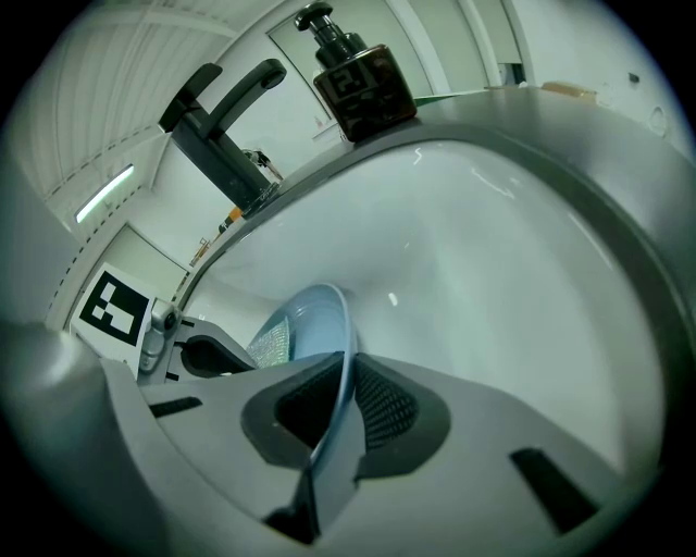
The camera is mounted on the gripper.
**Estimate the camera's range to point column 301, row 237. No need to be exact. Answer in a sentence.**
From the viewpoint of this photo, point column 301, row 237 is 18 centimeters away.

**ok so point column 260, row 197 and point column 357, row 212, which one is further away from the camera in this shot
Answer in a sentence.**
Between point column 260, row 197 and point column 357, row 212, the more distant from the lens is point column 260, row 197.

**How far is point column 318, row 212 from where the picture was taken? No need to be exact. Answer in a sentence.**
The z-distance from the camera to point column 318, row 212 is 15 centimeters.

**Work out how far point column 247, row 188 is from the camera's viewpoint. No need to be exact. Answer in a sentence.**
The range from the camera to point column 247, row 188 is 17 centimeters.

**Is the separation between point column 270, row 237 and the camera under 8 centimeters?**
no

**Guess how far point column 259, row 222 is from the lens. No need to be exact. Answer in a sentence.**
From the lens, point column 259, row 222 is about 17 centimeters away.

